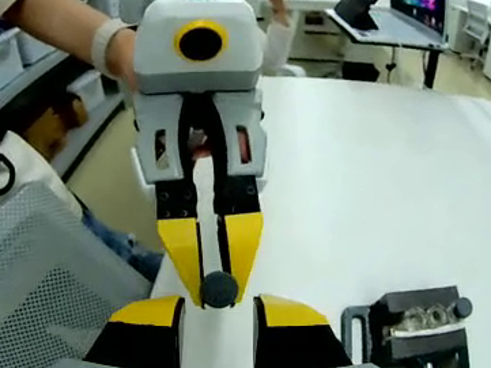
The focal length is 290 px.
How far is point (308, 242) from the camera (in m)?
0.288
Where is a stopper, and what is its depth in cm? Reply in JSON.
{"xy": [216, 291], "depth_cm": 12.4}
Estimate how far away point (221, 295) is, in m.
0.123
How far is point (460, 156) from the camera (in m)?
0.354
